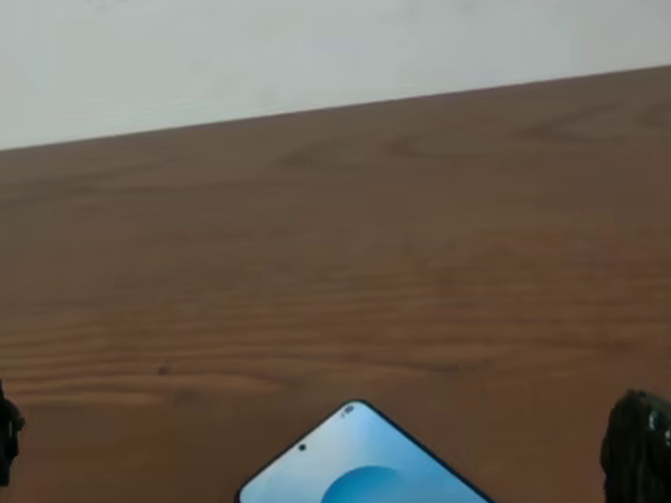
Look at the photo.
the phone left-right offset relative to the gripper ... 2.0 cm right
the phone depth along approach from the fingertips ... 10.8 cm
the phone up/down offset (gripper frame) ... 14.7 cm down
